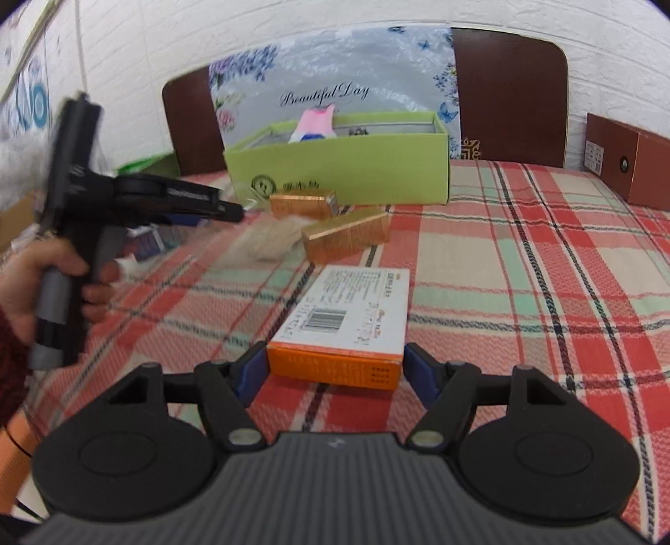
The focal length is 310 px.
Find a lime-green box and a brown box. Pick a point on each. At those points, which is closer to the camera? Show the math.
Lime-green box: at (387, 157), depth ≈ 32.2 cm
Brown box: at (333, 239), depth ≈ 27.1 cm
Compare the depths: 27.1 < 32.2
Answer: brown box
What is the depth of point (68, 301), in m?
0.136
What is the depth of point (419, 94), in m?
0.449
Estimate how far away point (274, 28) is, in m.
0.451
